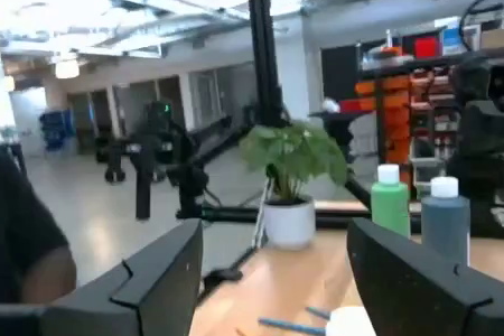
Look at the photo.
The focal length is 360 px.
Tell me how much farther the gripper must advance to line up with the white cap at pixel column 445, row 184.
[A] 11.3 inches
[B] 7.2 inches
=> A
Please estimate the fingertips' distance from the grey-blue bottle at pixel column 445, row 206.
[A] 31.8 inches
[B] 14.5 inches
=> B
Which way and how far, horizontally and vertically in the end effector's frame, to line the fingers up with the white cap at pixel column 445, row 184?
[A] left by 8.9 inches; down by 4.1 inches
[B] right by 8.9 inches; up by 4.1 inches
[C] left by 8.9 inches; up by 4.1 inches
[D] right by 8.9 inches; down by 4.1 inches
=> D
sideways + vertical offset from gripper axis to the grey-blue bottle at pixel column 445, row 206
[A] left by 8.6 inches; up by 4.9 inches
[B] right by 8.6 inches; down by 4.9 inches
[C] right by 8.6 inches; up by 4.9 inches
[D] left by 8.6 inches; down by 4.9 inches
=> B
